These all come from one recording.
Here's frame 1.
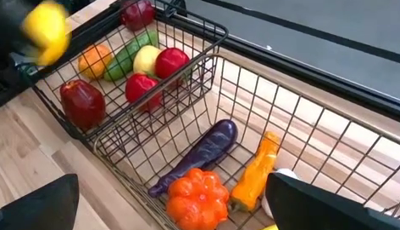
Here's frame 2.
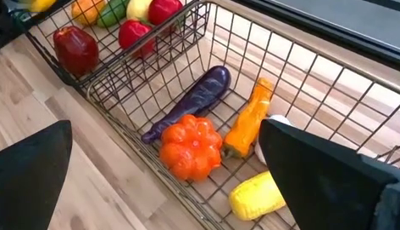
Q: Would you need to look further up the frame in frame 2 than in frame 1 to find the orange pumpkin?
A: yes
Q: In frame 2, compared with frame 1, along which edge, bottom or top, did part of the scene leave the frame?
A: top
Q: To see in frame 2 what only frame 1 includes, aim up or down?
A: up
